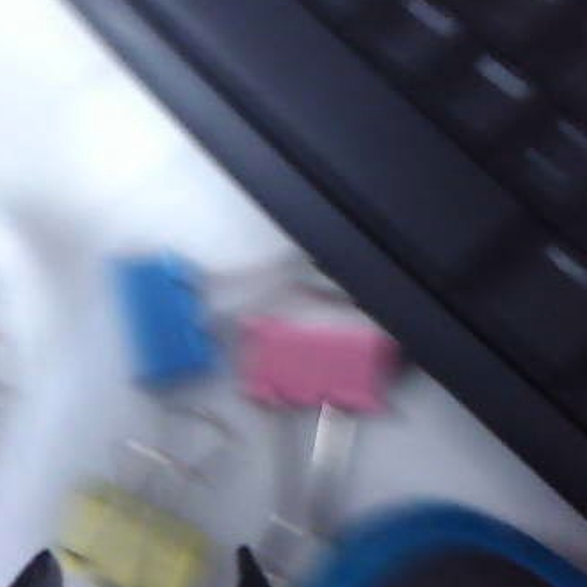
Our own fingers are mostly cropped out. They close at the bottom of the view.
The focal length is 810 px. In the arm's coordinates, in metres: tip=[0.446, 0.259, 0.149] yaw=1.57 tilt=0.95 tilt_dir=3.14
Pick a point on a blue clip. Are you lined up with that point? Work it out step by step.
Blue clip: at (166, 321)
Going straight down, the gripper lands at: (175, 568)
Gap right in the image ≈ -0.004 m
Gap up in the image ≈ 0.045 m
Image right, in the arm's axes = (cos(yaw), sin(yaw)) = (cos(1.57), sin(1.57)) = (0.001, 1.000)
Image up, in the arm's axes = (-sin(yaw), cos(yaw)) = (-1.000, 0.001)
Move = gap right * image right + gap up * image up = -0.004 * (0.001, 1.000) + 0.045 * (-1.000, 0.001) = (-0.045, -0.004) m
New position = tip + move = (0.446, 0.259) + (-0.045, -0.004) = (0.401, 0.255) m
Length of the move = sqrt((-0.045)^2 + (-0.004)^2) = 0.045 m
Lined up (within 0.02 m)? 0.045 >= 0.02, so no
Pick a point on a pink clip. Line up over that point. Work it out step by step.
Pink clip: at (319, 363)
Going straight down, the gripper lands at: (175, 568)
Gap right in the image ≈ 0.026 m
Gap up in the image ≈ 0.037 m
Image right, in the arm's axes = (cos(yaw), sin(yaw)) = (cos(1.57), sin(1.57)) = (0.001, 1.000)
Image up, in the arm's axes = (-sin(yaw), cos(yaw)) = (-1.000, 0.001)
Move = gap right * image right + gap up * image up = 0.026 * (0.001, 1.000) + 0.037 * (-1.000, 0.001) = (-0.037, 0.026) m
New position = tip + move = (0.446, 0.259) + (-0.037, 0.026) = (0.409, 0.285) m
Length of the move = sqrt((-0.037)^2 + 0.026^2) = 0.045 m
Lined up before the move (within 0.02 m)? 0.045 >= 0.02, so no
